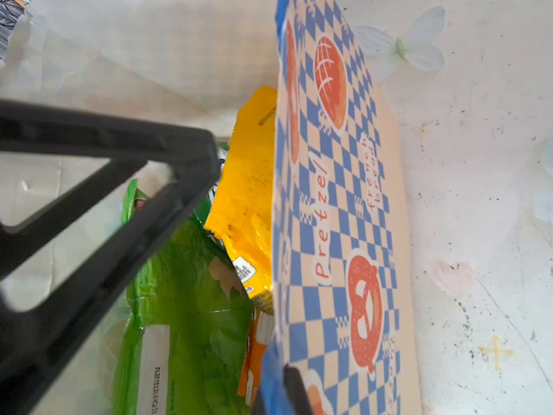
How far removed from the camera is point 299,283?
0.373ft

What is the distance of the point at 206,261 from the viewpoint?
31.7 cm

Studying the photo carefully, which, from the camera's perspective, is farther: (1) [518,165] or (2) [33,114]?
(1) [518,165]

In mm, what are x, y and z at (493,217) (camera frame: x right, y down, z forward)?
(208, 9, 308)

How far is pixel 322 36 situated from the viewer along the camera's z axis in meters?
0.16

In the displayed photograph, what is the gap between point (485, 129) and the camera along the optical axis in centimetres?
32.9

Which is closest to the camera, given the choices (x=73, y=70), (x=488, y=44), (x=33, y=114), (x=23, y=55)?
(x=33, y=114)

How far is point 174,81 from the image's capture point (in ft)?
0.87

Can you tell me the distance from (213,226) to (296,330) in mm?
118

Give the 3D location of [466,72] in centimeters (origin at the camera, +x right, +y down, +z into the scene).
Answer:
(20.9, -13.7, 35.0)

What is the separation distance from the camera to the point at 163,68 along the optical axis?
24.8 centimetres

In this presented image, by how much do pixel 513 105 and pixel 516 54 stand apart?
0.06 metres

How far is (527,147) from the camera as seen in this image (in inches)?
12.24

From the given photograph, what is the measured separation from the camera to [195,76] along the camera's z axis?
0.26 metres

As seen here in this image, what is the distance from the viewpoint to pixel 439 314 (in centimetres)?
30.6

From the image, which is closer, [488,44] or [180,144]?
[180,144]

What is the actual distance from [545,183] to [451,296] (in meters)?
0.13

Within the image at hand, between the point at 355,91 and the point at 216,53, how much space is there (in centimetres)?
10.6

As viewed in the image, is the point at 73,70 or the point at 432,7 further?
the point at 432,7

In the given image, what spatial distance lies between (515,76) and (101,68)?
38.8 cm

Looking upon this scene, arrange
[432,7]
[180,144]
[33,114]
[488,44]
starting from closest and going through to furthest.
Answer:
[33,114] < [180,144] < [488,44] < [432,7]

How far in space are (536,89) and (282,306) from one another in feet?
1.20

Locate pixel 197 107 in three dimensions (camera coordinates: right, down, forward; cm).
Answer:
(-7.5, -8.9, 30.9)
